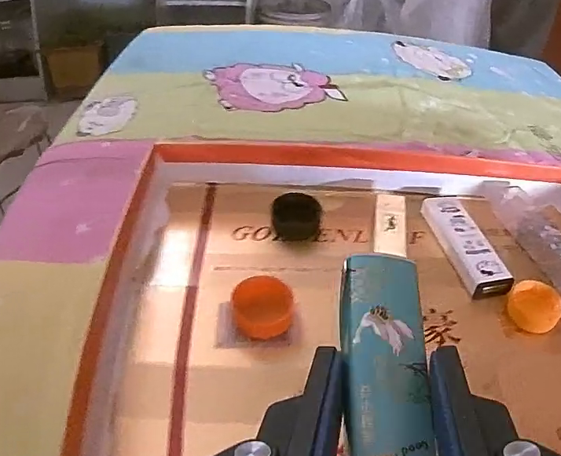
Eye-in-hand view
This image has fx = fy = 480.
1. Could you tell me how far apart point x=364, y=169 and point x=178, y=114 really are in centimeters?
about 17.2 centimetres
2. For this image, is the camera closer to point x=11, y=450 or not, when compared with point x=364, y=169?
yep
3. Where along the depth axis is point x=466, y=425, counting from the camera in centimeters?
about 8.2 centimetres
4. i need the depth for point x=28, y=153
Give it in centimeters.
about 145.1 centimetres
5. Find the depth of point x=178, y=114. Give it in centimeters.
about 38.7 centimetres
